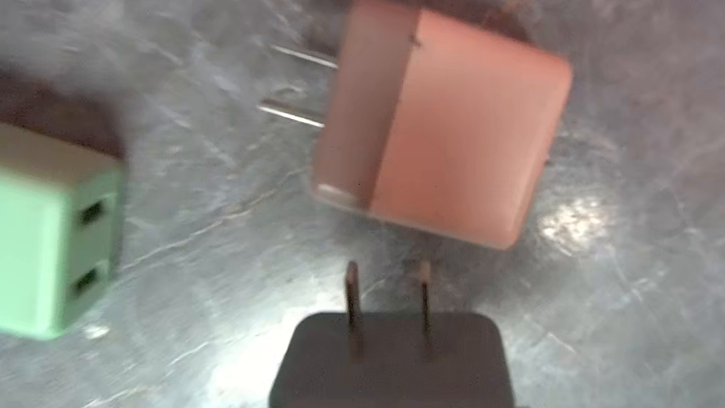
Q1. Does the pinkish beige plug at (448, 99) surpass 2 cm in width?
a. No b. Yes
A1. b. Yes

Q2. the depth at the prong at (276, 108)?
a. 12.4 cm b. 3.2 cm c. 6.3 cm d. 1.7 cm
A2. a. 12.4 cm

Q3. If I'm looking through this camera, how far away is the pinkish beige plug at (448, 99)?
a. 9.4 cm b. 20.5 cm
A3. a. 9.4 cm

